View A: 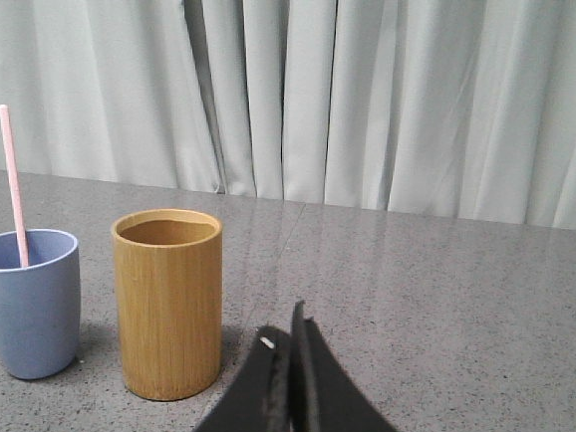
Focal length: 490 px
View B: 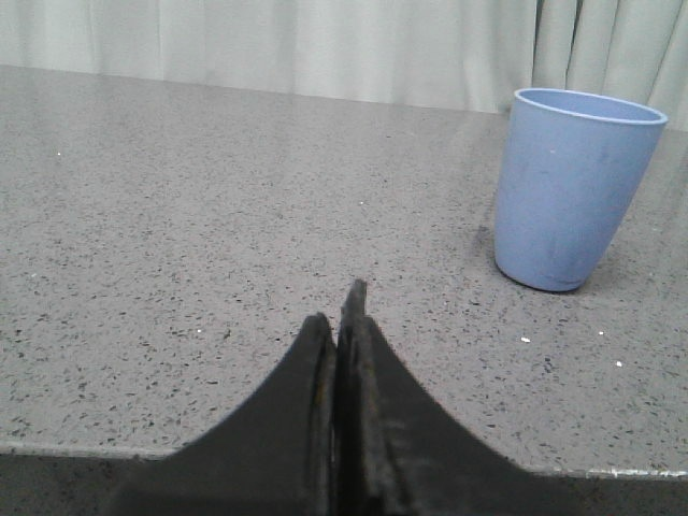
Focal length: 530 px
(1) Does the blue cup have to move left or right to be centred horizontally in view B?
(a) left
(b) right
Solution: (a)
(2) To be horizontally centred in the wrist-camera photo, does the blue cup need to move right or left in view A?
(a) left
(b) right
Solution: (b)
